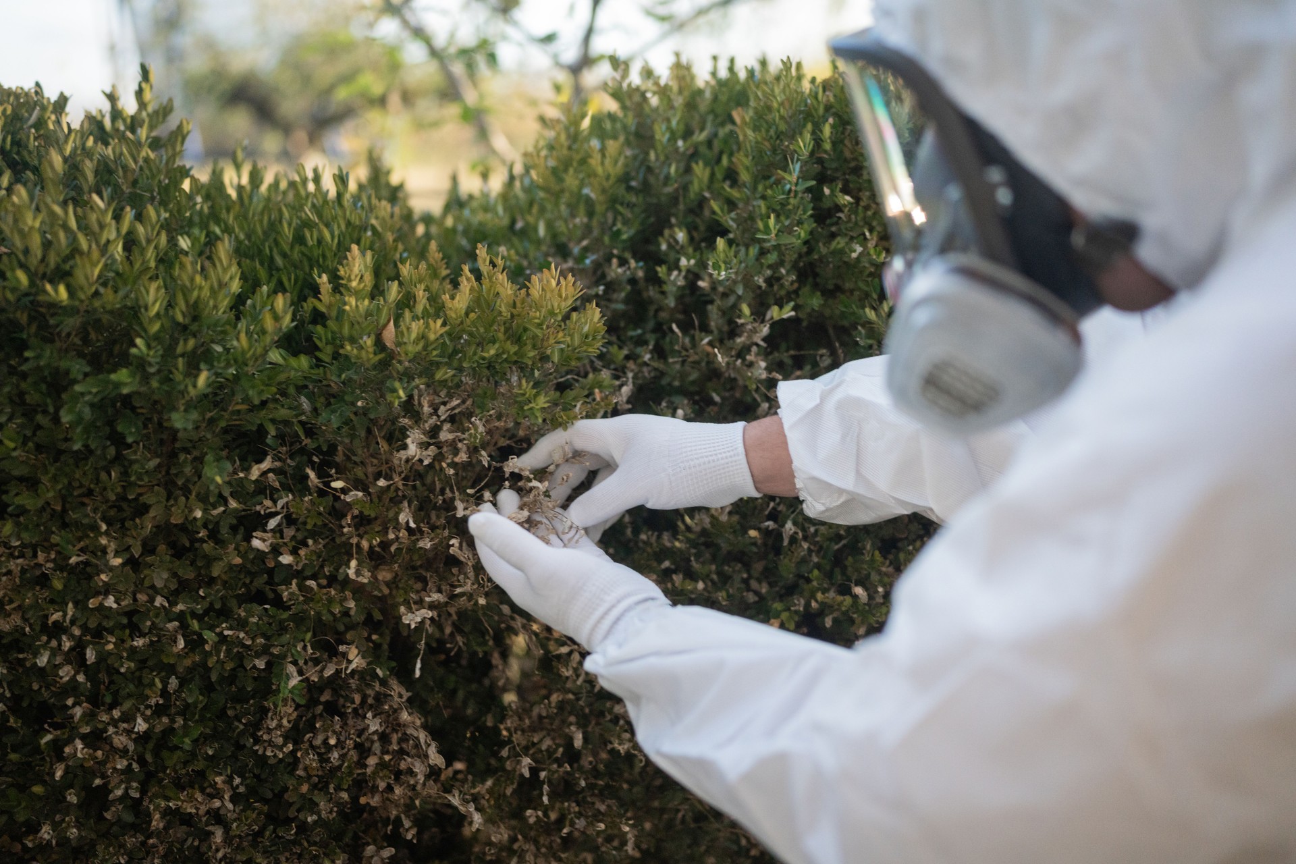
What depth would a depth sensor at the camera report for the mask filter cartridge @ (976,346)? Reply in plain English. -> The distance from the camera to the mask filter cartridge @ (976,346) comes out to 0.588 m.
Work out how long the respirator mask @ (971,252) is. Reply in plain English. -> In the real world, the longest dimension of the respirator mask @ (971,252) is about 0.216 m.
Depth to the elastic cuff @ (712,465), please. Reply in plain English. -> In this image, the depth of the elastic cuff @ (712,465) is roughly 0.807 m.
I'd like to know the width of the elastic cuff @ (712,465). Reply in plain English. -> The physical width of the elastic cuff @ (712,465) comes out to 0.062 m.
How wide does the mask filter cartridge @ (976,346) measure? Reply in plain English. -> Measured across, the mask filter cartridge @ (976,346) comes to 0.088 m.
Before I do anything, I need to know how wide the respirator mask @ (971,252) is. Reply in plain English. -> Side to side, the width of the respirator mask @ (971,252) is about 0.132 m.
